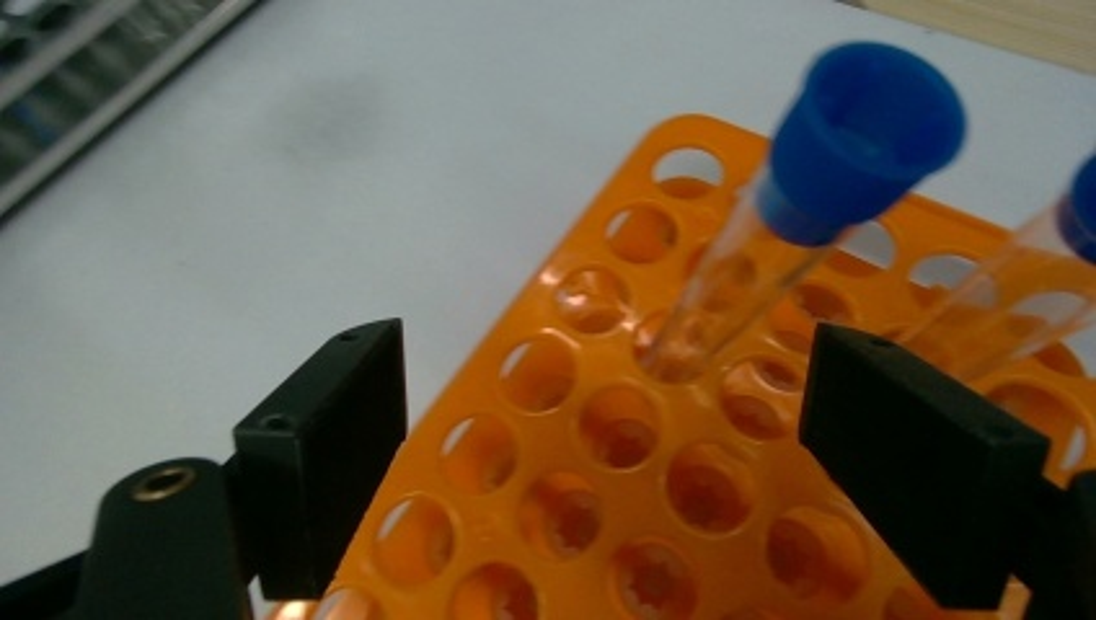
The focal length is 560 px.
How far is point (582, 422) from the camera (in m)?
0.13
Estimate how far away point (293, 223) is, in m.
0.23
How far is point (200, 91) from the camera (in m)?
0.27
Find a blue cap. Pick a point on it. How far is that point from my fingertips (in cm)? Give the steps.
Where the fingertips would meet: pixel (591, 342), depth ≈ 11.2 cm
Blue cap: pixel (862, 125), depth ≈ 6.1 cm
Ahead = object depth − fingertip depth = 6.1 − 11.2 = -5.1 cm
Right of the fingertips ≈ 2.6 cm
Down from the fingertips ≈ -2.7 cm
Distance = √(ahead² + right² + down²) = √((-5.1)² + 2.6² + (-2.7)²) = 6.3 cm
